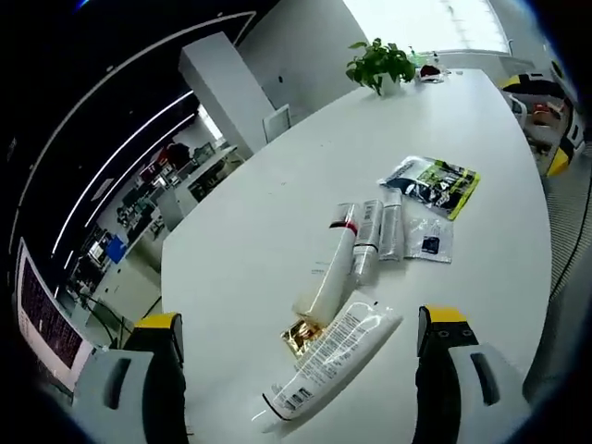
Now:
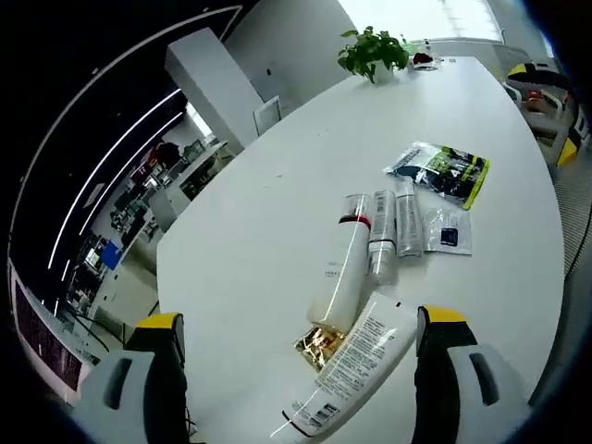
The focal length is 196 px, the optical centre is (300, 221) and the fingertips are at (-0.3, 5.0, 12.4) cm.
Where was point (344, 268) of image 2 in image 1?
[330, 268]
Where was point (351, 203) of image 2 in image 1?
[342, 211]
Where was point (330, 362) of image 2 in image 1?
[309, 350]
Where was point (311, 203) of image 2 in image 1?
[308, 209]
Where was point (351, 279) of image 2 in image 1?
[335, 278]
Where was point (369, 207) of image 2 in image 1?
[358, 215]
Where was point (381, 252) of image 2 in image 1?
[365, 256]
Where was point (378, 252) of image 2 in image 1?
[362, 255]
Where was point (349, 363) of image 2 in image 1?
[325, 353]
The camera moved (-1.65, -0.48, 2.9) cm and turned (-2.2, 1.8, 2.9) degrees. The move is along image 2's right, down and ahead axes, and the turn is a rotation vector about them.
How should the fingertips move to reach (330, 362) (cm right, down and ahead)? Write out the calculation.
Match in image 1: (309, 350)
Lens distortion: too large to triangulate
Depth ≈ 14.0 cm
Right of the camera ≈ 2.7 cm
Down from the camera ≈ 12.6 cm
Offset = (right, down, depth) - fingertips = (2.7, 12.6, 14.0) - (-0.3, 5.0, 12.4) = (3.0, 7.6, 1.6) cm
If I closed now, would that point be between the fingertips? no
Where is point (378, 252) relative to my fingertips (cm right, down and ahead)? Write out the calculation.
Match in image 1: (362, 255)
Lens distortion: too large to triangulate
Depth ≈ 19.1 cm
Right of the camera ≈ 8.2 cm
Down from the camera ≈ 3.2 cm
Offset = (right, down, depth) - fingertips = (8.2, 3.2, 19.1) - (-0.3, 5.0, 12.4) = (8.5, -1.8, 6.7) cm
If I closed now, would that point be between the fingertips? no
